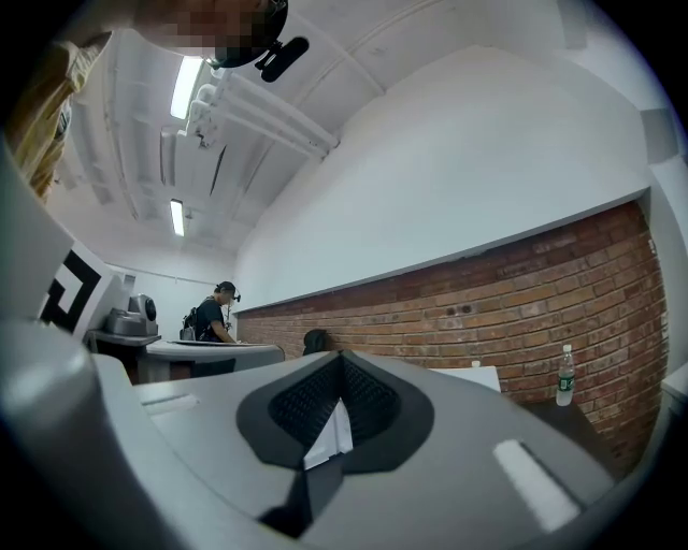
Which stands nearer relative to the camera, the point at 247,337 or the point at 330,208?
the point at 330,208

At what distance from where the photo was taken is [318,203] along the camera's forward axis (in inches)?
53.87

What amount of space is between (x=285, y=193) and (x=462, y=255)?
226.1 cm

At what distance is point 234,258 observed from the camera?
4204mm

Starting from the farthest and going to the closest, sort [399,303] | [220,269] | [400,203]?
1. [220,269]
2. [399,303]
3. [400,203]

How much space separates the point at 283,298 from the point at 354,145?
1.544 metres

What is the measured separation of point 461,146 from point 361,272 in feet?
2.777

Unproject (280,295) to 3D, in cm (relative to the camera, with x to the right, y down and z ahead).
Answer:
(-65.6, 24.3, 160.6)

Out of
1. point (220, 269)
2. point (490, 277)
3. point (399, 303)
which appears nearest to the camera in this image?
point (490, 277)

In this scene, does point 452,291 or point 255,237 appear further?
point 255,237

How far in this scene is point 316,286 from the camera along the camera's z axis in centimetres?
118.2

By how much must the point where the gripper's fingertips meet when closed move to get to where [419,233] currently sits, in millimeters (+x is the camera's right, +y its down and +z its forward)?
(357, -232, 588)

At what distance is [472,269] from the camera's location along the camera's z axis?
2.035 feet

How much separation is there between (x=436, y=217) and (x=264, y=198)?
267.6cm

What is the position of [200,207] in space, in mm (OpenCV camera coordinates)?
(-2764, -1253, 2412)

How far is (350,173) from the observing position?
3.679 feet

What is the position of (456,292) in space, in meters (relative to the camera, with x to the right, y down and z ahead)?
(0.521, 0.093, 0.659)

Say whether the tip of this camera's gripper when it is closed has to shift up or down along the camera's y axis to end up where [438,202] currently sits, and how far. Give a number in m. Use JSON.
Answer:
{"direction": "up", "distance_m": 0.373}

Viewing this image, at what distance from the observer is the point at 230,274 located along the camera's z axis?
403.0cm

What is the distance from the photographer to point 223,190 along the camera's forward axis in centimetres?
219.9

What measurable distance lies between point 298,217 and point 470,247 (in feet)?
4.999

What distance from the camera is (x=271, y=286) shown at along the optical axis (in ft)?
5.976

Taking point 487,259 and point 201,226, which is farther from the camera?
point 201,226

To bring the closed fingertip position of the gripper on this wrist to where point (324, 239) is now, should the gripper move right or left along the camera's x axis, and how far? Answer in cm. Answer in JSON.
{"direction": "left", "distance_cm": 14.0}

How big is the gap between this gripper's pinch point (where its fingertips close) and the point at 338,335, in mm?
1115

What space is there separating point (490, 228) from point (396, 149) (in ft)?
2.442

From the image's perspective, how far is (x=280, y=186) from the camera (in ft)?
7.278
